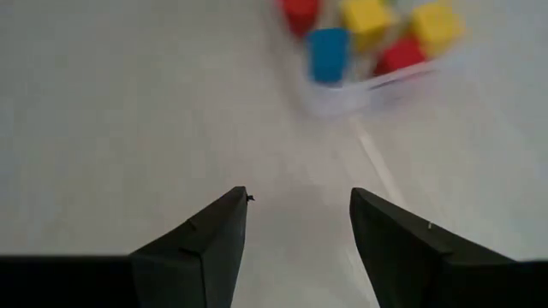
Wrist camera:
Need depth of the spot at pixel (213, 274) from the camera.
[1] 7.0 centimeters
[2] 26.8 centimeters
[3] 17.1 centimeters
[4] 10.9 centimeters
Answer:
1
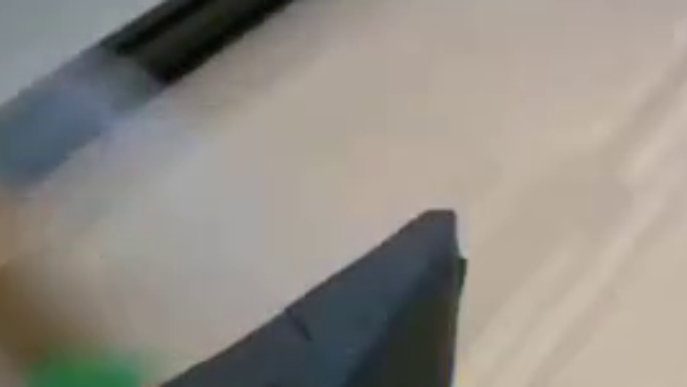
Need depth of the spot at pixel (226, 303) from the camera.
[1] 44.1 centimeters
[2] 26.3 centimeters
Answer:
2
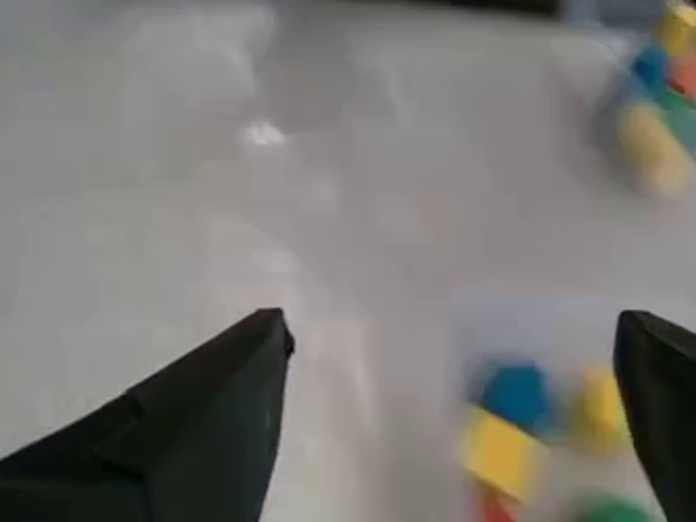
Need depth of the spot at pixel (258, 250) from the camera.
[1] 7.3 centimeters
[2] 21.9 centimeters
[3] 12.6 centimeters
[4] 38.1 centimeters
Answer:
4
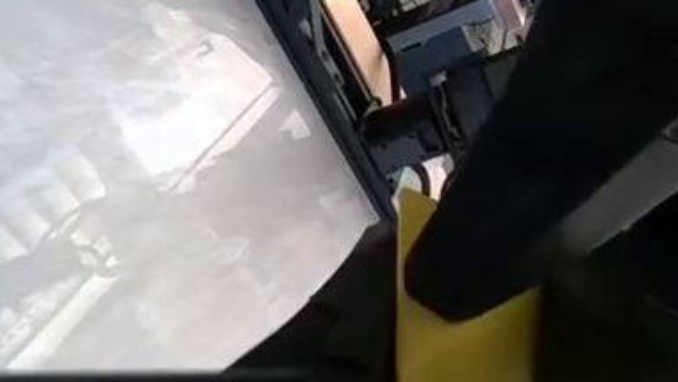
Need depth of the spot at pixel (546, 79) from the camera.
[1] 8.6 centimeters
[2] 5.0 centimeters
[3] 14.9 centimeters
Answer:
1
